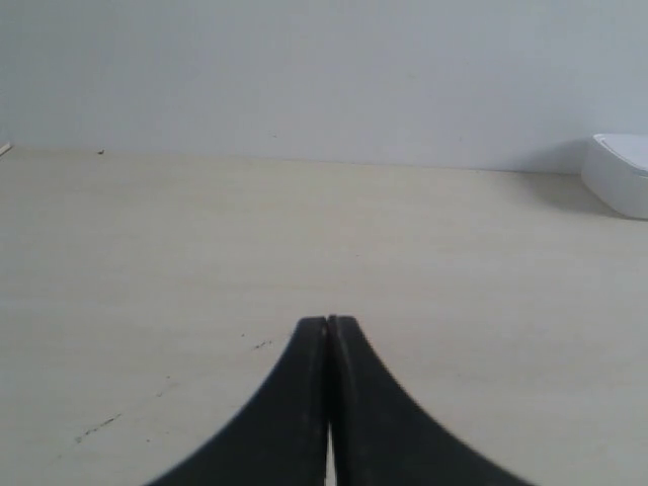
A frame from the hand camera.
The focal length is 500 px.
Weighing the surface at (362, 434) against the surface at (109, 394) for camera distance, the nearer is the surface at (362, 434).
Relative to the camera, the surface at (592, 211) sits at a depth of 621 millimeters.
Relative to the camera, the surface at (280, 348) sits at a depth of 387 millimeters.
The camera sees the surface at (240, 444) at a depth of 67 millimeters.
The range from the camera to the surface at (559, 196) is 650 millimeters.
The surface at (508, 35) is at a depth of 619 millimeters.
